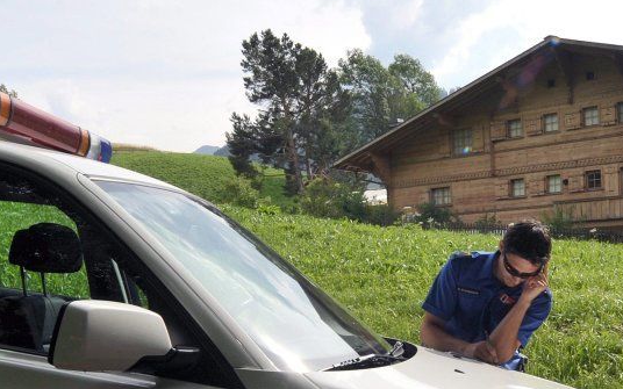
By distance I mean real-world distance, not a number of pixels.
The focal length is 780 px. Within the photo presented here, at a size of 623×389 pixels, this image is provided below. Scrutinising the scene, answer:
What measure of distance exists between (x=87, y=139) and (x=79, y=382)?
135 cm

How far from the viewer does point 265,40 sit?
60.3 meters

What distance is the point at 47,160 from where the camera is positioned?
215 centimetres

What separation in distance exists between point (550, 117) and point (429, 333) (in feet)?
97.4

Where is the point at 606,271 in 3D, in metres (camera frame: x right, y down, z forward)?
(5.22, 1.38, 14.16)

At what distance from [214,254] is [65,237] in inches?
16.7

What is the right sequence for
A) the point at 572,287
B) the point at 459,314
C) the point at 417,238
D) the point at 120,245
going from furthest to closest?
the point at 417,238, the point at 572,287, the point at 459,314, the point at 120,245

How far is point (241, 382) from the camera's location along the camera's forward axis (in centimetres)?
185

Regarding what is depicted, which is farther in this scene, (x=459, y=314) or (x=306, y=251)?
(x=306, y=251)

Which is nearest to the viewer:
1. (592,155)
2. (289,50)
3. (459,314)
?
(459,314)

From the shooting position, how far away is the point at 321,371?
199 cm

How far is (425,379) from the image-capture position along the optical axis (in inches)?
88.1

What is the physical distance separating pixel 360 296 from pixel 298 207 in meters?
24.0

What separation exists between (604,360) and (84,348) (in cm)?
778

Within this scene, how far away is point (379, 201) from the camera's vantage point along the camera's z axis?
1577 inches

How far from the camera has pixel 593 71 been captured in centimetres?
3127

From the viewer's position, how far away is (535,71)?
31758 millimetres

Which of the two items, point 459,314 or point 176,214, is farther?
point 459,314

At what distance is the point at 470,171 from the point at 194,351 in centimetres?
3263

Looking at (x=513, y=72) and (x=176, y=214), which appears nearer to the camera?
(x=176, y=214)

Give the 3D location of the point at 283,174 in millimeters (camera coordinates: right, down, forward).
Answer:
(-2501, -1684, 67581)

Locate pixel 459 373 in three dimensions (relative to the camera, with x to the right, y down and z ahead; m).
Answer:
(0.47, 0.58, 2.51)

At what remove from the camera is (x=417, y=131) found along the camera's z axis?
34.8m
